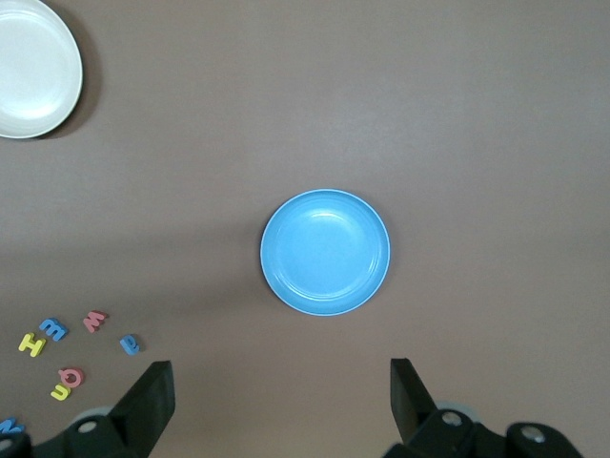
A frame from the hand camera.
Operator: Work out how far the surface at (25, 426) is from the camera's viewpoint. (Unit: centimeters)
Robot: I'd estimate 62.0 centimeters.
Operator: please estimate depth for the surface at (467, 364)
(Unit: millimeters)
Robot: Looks like 618 millimeters.
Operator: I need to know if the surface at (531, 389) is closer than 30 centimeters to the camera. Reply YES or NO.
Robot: NO
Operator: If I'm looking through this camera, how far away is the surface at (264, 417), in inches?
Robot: 24.6 inches, roughly.
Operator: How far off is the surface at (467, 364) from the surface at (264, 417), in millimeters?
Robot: Around 355 millimeters.
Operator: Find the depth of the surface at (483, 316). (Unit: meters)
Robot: Looks like 0.606 meters.
